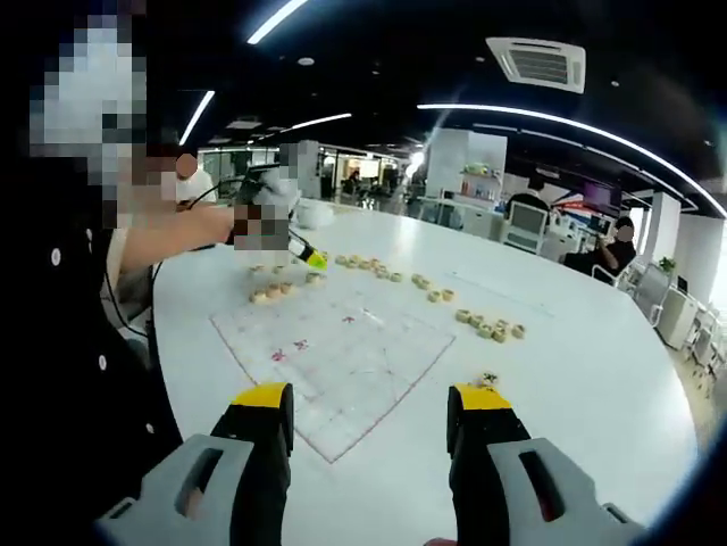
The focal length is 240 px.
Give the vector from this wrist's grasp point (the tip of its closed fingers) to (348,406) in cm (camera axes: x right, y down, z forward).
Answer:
(-3.3, 7.3, 7.9)

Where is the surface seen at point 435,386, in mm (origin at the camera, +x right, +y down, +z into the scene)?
(72, 124, 239)

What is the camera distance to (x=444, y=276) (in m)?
0.538

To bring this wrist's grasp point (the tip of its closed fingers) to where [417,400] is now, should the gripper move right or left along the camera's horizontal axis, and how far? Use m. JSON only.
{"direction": "right", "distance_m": 0.036}

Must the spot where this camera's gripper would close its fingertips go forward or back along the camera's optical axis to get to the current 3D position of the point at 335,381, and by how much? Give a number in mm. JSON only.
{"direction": "forward", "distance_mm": 108}

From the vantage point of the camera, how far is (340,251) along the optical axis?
626mm

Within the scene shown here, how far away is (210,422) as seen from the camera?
0.154 metres

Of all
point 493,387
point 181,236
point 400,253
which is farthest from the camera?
point 400,253

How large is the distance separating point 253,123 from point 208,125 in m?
1.182

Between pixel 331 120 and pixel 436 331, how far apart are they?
568.4cm

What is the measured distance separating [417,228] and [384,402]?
2.980 ft

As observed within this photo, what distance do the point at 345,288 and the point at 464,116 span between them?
17.047 ft

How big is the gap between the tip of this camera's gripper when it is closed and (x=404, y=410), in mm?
113

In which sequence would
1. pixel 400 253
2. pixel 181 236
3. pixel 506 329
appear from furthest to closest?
1. pixel 400 253
2. pixel 506 329
3. pixel 181 236

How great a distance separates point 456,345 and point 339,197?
17.098ft

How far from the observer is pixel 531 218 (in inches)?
84.61

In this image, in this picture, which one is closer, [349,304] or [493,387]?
[493,387]

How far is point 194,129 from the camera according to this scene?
3724 millimetres

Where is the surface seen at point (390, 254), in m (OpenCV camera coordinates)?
(0.052, -0.054, 0.650)

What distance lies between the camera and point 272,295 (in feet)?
1.248

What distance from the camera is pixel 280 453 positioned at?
6.1 centimetres

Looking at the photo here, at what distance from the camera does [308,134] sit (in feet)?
16.378

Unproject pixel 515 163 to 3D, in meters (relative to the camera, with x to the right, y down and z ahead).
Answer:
(3.274, -2.522, 4.308)

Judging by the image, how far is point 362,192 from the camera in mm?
5110

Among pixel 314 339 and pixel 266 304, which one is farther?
pixel 266 304

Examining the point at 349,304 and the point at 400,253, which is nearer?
the point at 349,304

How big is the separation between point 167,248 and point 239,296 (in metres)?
0.153
